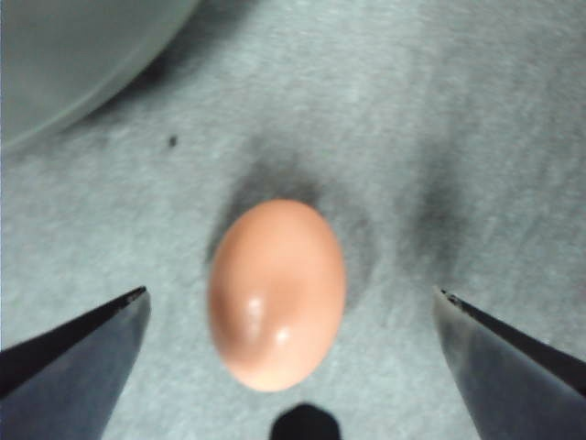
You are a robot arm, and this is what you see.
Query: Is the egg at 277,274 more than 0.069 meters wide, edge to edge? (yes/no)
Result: No.
